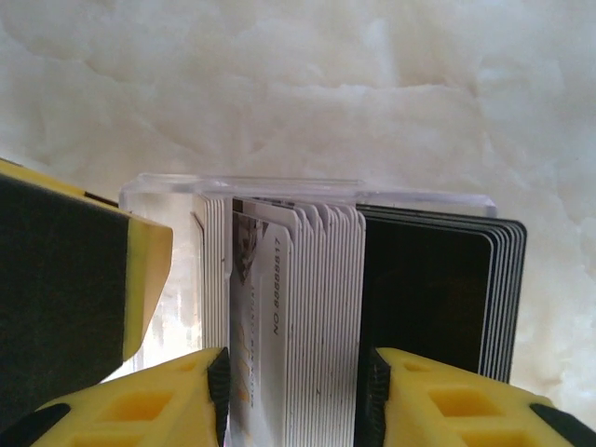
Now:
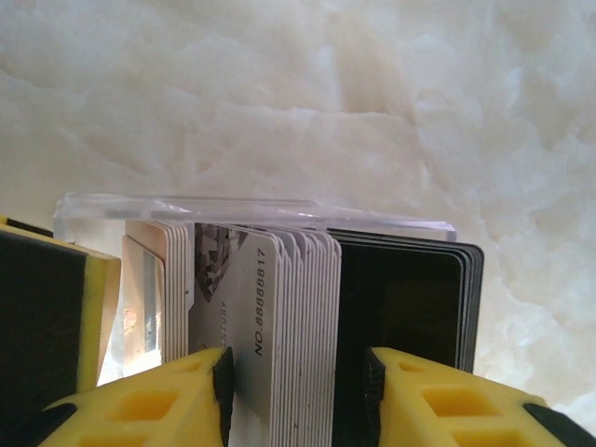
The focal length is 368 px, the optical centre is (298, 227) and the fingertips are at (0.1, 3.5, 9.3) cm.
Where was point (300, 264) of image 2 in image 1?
[322, 235]
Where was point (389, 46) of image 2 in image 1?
[448, 11]
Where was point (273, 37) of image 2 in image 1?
[323, 16]
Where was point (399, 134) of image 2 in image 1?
[458, 107]
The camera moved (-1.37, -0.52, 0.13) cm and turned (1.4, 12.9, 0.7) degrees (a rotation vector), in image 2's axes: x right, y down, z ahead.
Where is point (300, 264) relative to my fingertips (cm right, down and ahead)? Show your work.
In image 1: (322, 235)
Lens distortion: small
Without the rotation = (322, 235) rotated by (-1.4, -12.9, -0.7) degrees = (239, 244)
Disparity in x = 239 - 300 = -61 px
Pixels from centre = 239 - 298 = -59 px
Depth = (focal length * move right - pixels from centre * move ahead) / disparity = (368 * (-1.37) - (-59) * 0.13) / (-61) = (-504.16 - (-7.67)) / (-61) = -496.49 / (-61) = 8.1 cm
Right of the camera = (x - centre x) * depth / focal length = (300 - 298) * 8.1 / 368 = 0.0 cm
Down from the camera = (y - centre y) * depth / focal length = (264 - 227) * 8.1 / 368 = 0.8 cm
From the fingertips = (right, down, depth) - fingertips = (0.0, 0.8, 8.1) - (0.1, 3.5, 9.3) = (-0.1, -2.7, -1.2) cm
Between the fingers? no
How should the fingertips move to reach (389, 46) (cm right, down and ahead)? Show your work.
In image 1: (448, 11)
Lens distortion: small
Without the rotation = (448, 11) rotated by (-1.4, -12.9, -0.7) degrees = (354, 34)
Disparity in x = 354 - 389 = -35 px
Pixels from centre = 354 - 298 = 56 px
Depth = (focal length * move right - pixels from centre * move ahead) / disparity = (368 * (-1.37) - 56 * 0.13) / (-35) = (-504.16 - 7.28) / (-35) = -511.44 / (-35) = 14.6 cm
Right of the camera = (x - centre x) * depth / focal length = (389 - 298) * 14.6 / 368 = 3.6 cm
Down from the camera = (y - centre y) * depth / focal length = (46 - 227) * 14.6 / 368 = -7.2 cm
From the fingertips = (right, down, depth) - fingertips = (3.6, -7.2, 14.6) - (0.1, 3.5, 9.3) = (3.5, -10.7, 5.3) cm
Between the fingers? no
